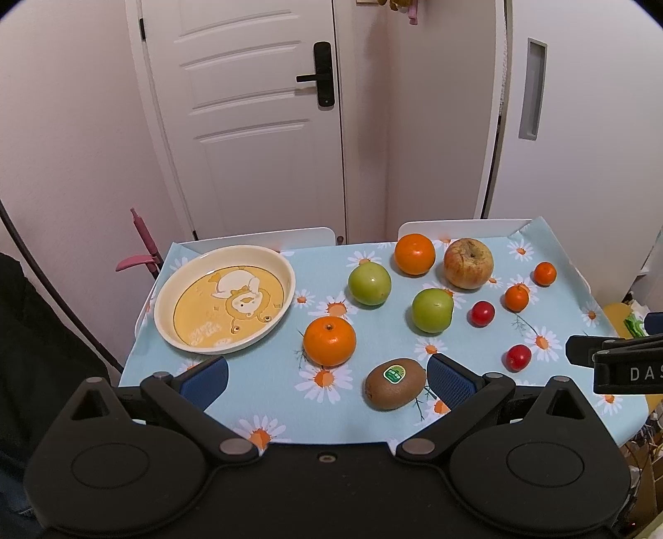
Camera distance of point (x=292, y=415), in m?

0.300 meters from the camera.

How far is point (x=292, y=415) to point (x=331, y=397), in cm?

Approximately 4.5 centimeters.

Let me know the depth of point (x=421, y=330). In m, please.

It's 0.371 meters away.

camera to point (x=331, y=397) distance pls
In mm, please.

It's about 314 millimeters away.

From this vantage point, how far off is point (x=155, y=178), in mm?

About 1152 millimeters from the camera.

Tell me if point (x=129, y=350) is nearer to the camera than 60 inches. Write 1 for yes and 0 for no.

1

